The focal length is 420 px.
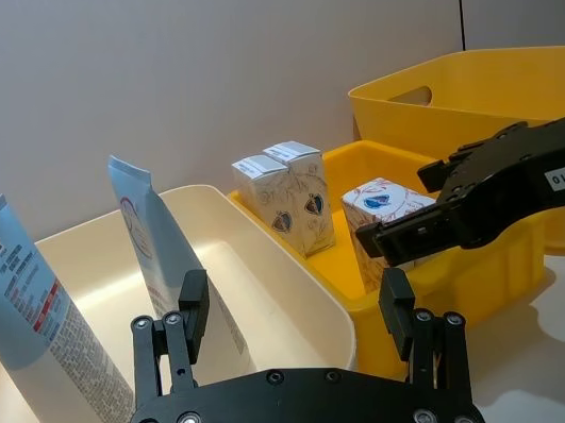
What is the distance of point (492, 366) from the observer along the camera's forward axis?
0.26 meters

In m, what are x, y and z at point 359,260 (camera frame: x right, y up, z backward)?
(0.057, -0.037, -0.314)

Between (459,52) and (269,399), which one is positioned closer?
(269,399)

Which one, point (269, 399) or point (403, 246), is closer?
point (269, 399)

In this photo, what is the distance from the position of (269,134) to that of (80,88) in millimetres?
208

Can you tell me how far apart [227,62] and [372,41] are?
0.19 m

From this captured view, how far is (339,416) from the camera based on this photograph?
11.2cm

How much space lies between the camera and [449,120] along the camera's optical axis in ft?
1.18

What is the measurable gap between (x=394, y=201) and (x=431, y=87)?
372 millimetres

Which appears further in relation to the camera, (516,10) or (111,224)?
(516,10)

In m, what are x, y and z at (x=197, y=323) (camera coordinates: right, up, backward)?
(-0.032, -0.042, -0.158)

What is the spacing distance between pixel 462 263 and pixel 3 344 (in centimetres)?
24.3

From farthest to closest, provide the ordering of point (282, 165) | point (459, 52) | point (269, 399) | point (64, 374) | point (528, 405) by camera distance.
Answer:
point (459, 52) → point (282, 165) → point (528, 405) → point (64, 374) → point (269, 399)

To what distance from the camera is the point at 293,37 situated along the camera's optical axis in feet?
1.55

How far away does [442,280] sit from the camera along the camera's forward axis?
245 millimetres

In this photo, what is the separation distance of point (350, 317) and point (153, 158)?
317 mm

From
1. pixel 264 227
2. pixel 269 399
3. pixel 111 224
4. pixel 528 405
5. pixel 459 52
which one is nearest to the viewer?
pixel 269 399

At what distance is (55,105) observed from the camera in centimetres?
40.2

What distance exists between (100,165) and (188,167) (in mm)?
93

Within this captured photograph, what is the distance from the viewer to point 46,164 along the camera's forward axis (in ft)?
1.36

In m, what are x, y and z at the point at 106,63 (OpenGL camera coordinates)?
(-0.173, 0.147, -0.408)

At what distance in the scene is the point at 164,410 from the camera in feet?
0.37

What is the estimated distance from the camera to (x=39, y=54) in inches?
15.13
